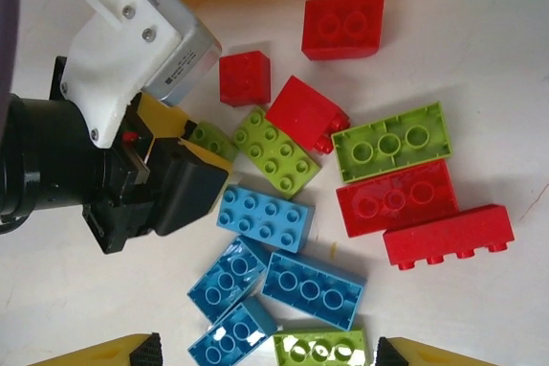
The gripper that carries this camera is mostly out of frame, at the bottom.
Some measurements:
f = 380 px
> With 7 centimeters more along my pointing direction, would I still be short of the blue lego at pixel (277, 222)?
Yes
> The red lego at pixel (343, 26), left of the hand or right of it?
Pretty sure it's right.
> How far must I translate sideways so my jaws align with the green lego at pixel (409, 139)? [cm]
8 centimeters to the right.
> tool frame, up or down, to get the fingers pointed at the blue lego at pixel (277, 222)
For pointing at the blue lego at pixel (277, 222), the required vertical shift in the end effector's frame is down.
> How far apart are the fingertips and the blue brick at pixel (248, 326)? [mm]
My estimate: 179 millimeters.
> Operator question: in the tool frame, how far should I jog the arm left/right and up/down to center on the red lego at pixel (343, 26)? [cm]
The alignment correction needed for the red lego at pixel (343, 26) in the gripper's own frame is 5 centimeters to the right and 7 centimeters up.
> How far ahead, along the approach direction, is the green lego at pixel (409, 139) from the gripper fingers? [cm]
About 15 centimeters.
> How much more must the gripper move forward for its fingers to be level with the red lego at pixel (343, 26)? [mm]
Around 186 millimeters forward.
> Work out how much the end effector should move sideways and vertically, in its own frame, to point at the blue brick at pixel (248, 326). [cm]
You'd move 1 centimeter to the left and 12 centimeters down.
